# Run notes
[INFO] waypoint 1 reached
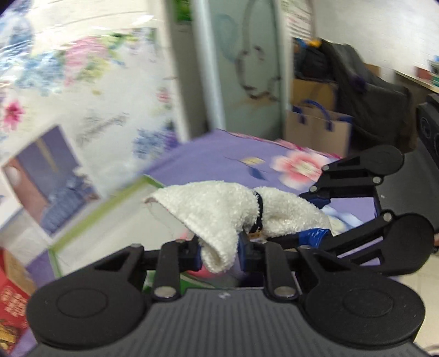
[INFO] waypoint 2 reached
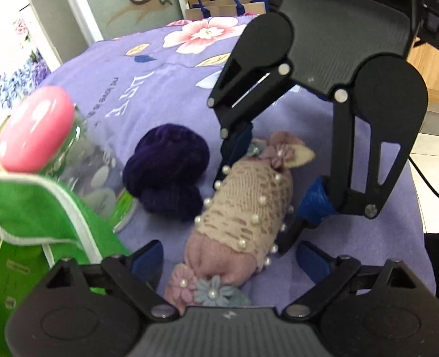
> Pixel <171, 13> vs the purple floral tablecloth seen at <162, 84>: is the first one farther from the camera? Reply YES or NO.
YES
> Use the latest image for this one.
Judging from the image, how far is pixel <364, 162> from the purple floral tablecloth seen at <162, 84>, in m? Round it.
0.27 metres
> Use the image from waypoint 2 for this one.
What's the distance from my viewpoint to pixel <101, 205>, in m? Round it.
0.16 metres
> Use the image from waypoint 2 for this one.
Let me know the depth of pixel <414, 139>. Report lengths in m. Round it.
0.08 metres
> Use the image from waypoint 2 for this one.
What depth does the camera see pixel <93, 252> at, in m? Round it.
0.10 metres
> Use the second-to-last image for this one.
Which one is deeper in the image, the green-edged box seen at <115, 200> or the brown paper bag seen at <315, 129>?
The brown paper bag
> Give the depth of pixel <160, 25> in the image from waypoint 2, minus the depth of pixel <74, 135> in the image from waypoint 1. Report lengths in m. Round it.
0.52 metres
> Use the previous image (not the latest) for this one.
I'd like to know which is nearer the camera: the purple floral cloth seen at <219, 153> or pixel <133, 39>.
Pixel <133, 39>
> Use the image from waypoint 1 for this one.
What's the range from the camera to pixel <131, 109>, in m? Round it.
0.45 metres
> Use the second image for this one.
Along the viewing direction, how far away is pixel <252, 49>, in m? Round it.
0.14 metres
